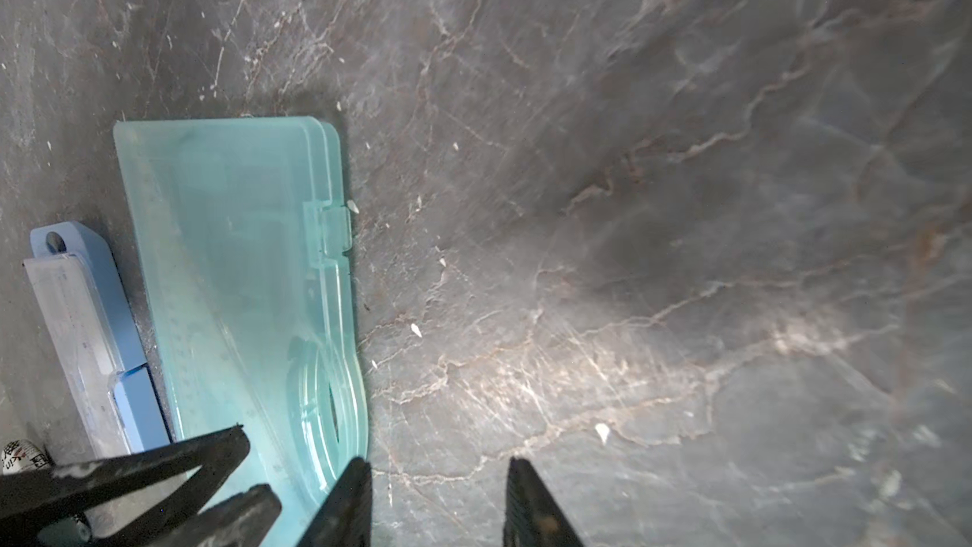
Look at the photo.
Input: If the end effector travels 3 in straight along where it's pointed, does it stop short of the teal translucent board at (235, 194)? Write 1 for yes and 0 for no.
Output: 1
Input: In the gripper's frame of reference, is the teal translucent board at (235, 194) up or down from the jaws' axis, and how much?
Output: Move 2.4 cm up.
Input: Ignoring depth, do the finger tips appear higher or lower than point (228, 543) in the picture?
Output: In the picture, the finger tips appear higher than point (228, 543).
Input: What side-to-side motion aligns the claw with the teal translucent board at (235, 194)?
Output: 10.9 cm left, roughly.
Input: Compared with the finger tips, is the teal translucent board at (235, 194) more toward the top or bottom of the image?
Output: The teal translucent board at (235, 194) is closer to the top edge than the finger tips.
